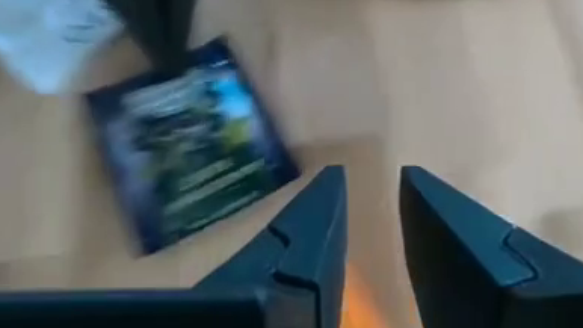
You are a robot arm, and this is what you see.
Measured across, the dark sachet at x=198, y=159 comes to 6.4 centimetres.
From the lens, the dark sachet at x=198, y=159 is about 19.0 centimetres away.
